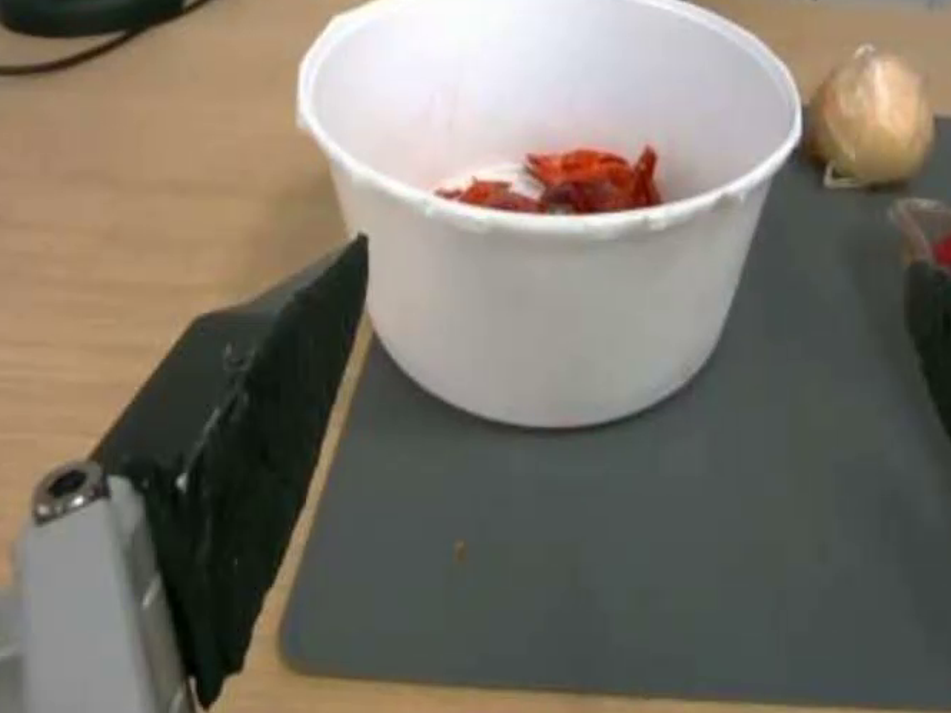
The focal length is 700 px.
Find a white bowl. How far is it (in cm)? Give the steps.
Position in the image: (535, 319)
Endpoints: (299, 94), (740, 273)
Span in pixels = √((740 - 299)² + (273 - 94)²) = 476 px
Actual span ≈ 19.0 cm
Depth = focal length · actual span / span in pixels = 700 · 19.0 / 476 = 27.9 cm
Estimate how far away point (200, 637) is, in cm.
7.8
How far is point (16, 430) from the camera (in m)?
0.281
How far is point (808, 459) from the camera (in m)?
0.293
